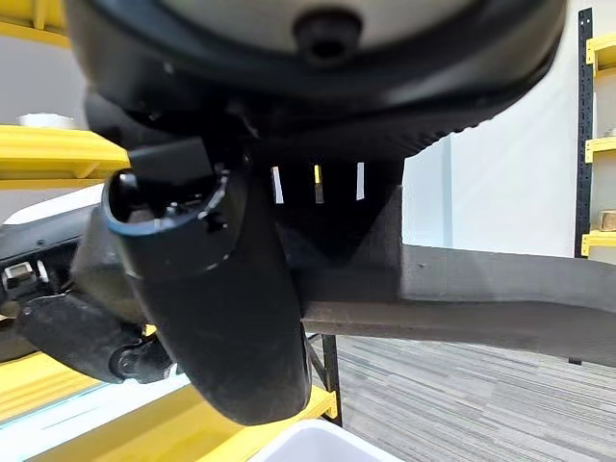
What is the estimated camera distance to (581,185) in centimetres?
112.5

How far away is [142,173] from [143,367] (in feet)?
0.558

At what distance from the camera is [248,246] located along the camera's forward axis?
7.1 cm

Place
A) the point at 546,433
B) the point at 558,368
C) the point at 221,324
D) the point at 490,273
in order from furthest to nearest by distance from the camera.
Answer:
the point at 558,368, the point at 546,433, the point at 490,273, the point at 221,324

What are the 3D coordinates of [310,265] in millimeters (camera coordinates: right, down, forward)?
(1, 8, 89)

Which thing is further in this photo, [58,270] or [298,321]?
[58,270]

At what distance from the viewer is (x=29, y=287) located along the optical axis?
0.165m

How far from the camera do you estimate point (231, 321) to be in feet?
0.251

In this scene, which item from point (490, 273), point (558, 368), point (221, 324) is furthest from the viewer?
point (558, 368)

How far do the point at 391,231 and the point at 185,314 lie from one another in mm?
67

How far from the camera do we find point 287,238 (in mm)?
94

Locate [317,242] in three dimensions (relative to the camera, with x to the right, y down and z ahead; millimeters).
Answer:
(3, 1, 93)

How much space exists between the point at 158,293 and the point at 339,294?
0.163 ft

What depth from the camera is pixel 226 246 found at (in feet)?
0.222

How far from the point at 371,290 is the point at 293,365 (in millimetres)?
35

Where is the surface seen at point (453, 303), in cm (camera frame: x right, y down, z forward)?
(5.1, 2.2, 10.1)

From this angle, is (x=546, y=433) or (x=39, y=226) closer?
(x=39, y=226)

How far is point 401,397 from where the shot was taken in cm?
123.4

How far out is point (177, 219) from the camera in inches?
2.47

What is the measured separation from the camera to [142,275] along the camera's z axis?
6.7 centimetres

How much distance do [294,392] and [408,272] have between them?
0.182 feet

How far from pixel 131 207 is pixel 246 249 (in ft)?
0.091

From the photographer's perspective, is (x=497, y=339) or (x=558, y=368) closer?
(x=497, y=339)
